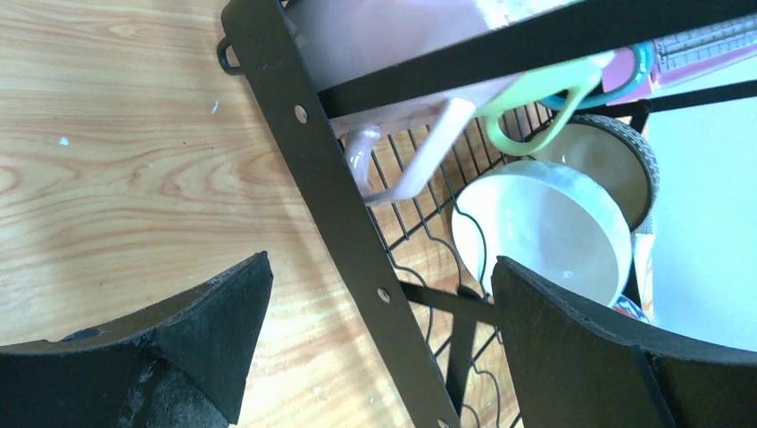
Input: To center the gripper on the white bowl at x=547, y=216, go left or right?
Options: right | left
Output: right
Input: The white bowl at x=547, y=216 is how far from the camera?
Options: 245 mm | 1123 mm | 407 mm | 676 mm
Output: 245 mm
